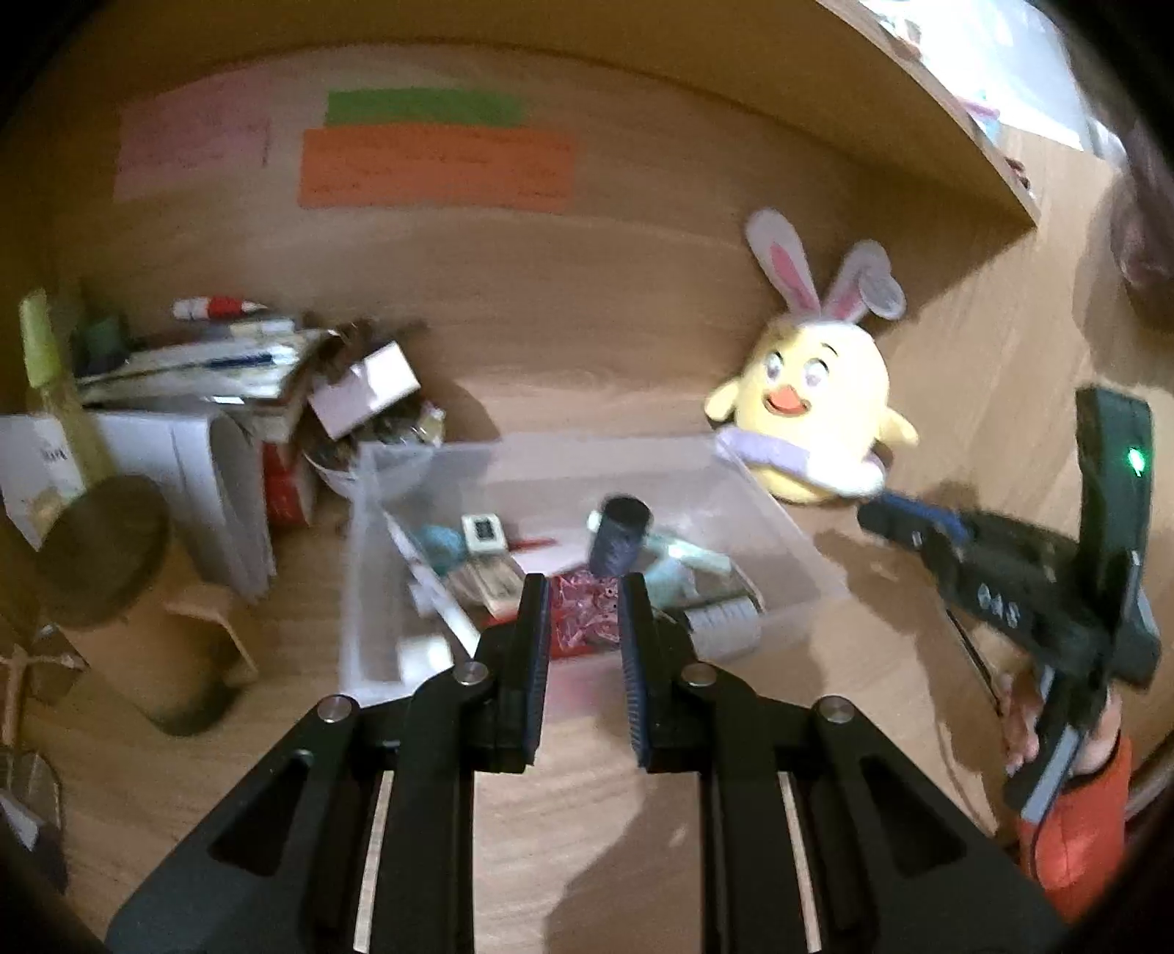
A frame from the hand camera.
Prompt: How wide do my fingers need to spread to hold the dark cylinder near (621,544), in cm?
Response: I'd put it at 2.5 centimetres.

Prompt: How long is the dark cylinder near (621,544), in cm?
Response: About 4.5 centimetres, I think.

